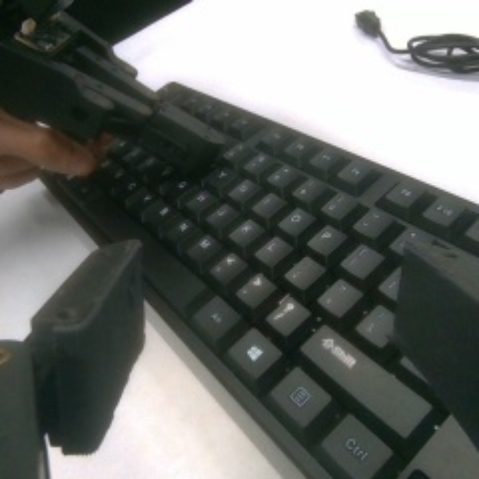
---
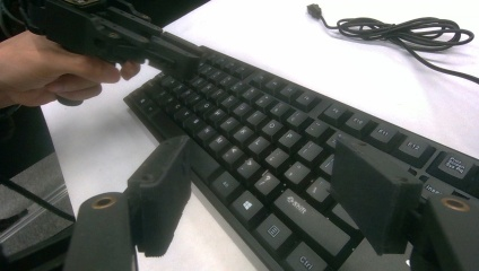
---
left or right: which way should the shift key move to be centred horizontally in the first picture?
left

